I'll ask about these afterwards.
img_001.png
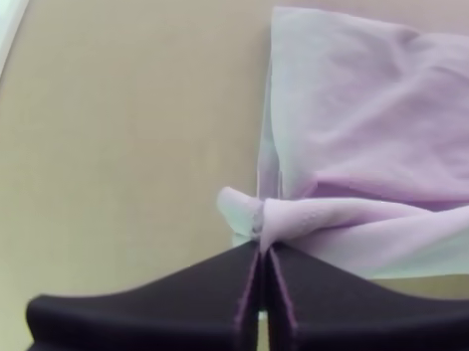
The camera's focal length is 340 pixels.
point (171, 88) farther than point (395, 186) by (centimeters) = 6
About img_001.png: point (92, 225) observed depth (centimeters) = 23
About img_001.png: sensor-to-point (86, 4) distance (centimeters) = 28
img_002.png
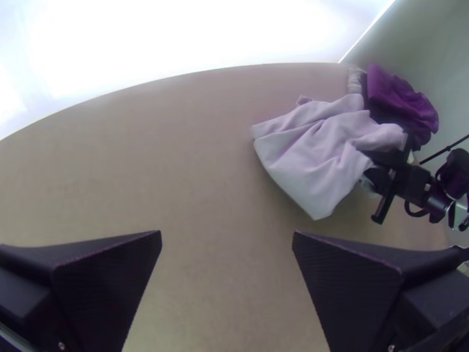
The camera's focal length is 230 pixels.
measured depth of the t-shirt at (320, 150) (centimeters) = 33
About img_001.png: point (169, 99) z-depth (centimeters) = 25
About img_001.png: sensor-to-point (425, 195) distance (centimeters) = 20
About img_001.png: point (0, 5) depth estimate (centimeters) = 33
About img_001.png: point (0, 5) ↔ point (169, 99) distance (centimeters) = 31
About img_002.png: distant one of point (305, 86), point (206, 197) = point (305, 86)
